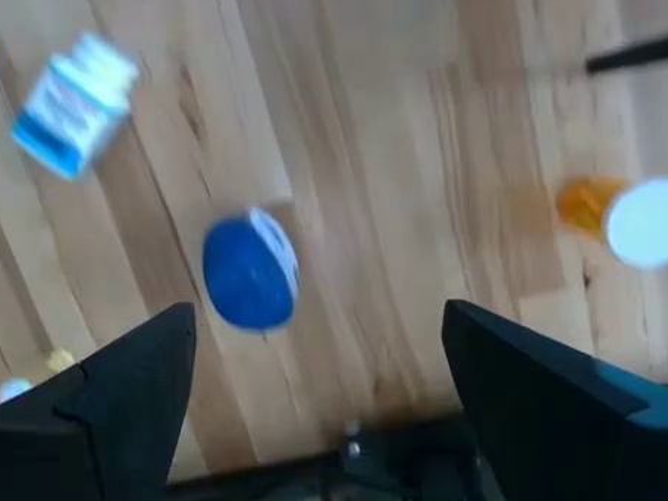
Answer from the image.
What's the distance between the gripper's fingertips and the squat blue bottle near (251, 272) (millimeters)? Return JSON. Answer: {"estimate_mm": 146}
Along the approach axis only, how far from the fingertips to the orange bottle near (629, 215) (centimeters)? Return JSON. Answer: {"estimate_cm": 14.3}
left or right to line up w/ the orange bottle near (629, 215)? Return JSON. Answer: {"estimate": "right"}
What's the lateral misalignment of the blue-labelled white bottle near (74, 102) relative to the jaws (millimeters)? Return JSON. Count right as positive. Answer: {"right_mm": -140}
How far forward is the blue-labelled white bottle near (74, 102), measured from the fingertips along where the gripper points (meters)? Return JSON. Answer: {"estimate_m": 0.210}
